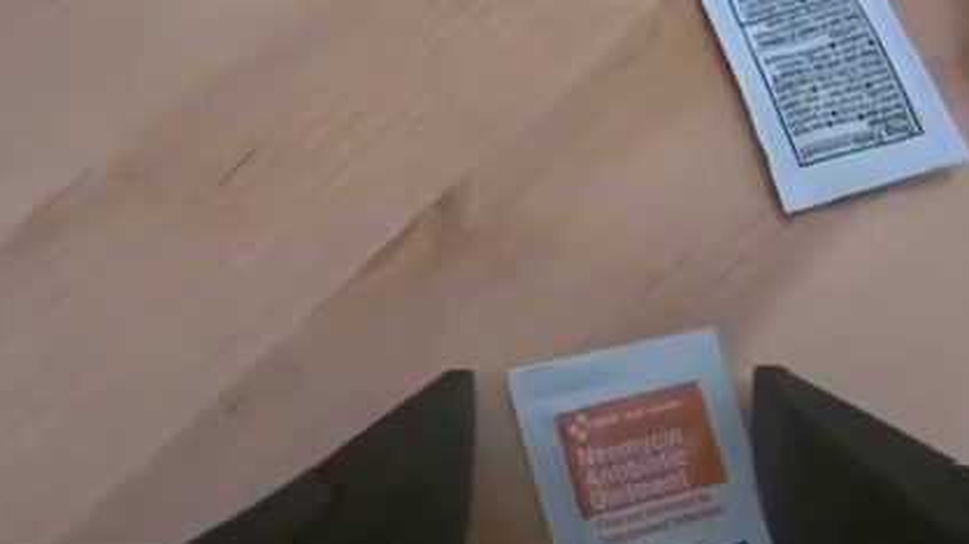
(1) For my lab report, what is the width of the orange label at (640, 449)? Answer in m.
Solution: 0.014 m
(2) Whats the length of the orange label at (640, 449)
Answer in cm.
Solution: 2.1 cm
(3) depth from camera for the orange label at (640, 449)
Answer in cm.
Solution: 10.9 cm
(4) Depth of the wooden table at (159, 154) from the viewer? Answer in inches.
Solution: 4.8 in
